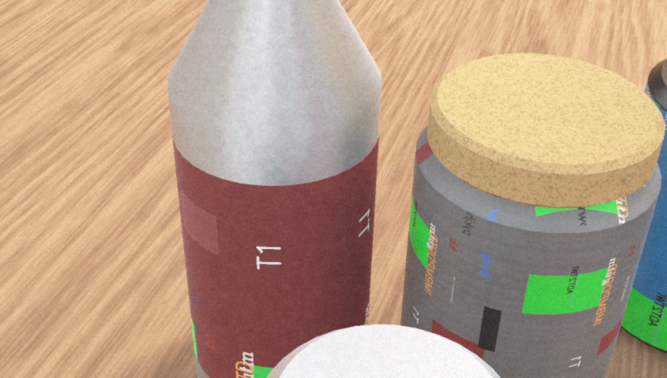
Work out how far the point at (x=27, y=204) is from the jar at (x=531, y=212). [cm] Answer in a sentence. It comes to 28.4 cm.
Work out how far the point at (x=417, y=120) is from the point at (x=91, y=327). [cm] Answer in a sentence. It comes to 23.0 cm.
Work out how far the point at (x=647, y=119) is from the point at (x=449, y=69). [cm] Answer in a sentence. It comes to 31.2 cm.
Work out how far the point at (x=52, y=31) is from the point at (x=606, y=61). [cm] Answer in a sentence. It comes to 37.3 cm.
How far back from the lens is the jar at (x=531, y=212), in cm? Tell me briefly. 24.8 cm.
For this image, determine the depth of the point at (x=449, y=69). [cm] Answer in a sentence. It's 56.5 cm away.
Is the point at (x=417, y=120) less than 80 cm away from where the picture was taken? yes
